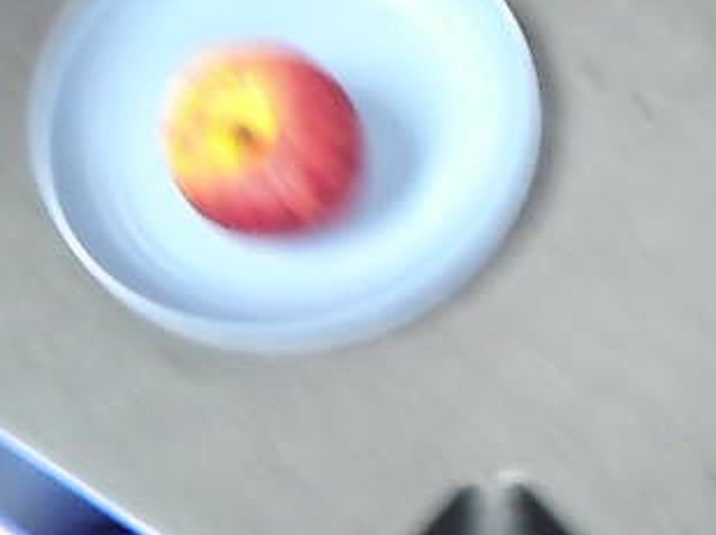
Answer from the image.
### How wide should I open the fingers to get around the apple at column 260, row 126?
Options: 7.0cm | 11.2cm
7.0cm

### How much distance separates the camera from the apple at column 260, row 126?
Options: 77.9cm | 163.8cm | 37.0cm | 17.6cm
37.0cm

